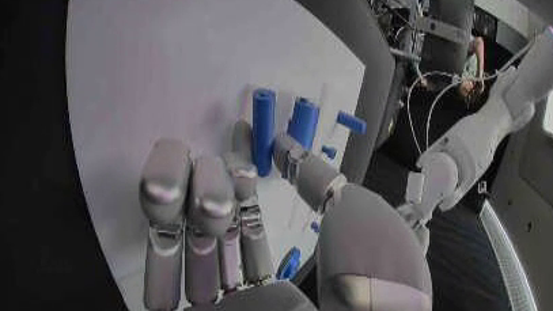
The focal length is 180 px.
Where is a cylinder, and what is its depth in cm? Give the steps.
Location: (305, 120)
Endpoints: (291, 119), (317, 127)
Size in pixels = √((317 - 291)² + (127 - 119)²) = 27 px
True size ≈ 2.4 cm
Distance from the camera = focal length · true size / size in pixels = 180 · 2.4 / 27 = 16.0 cm
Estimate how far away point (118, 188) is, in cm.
8.4
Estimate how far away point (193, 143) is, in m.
0.11
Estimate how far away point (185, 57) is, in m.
0.09
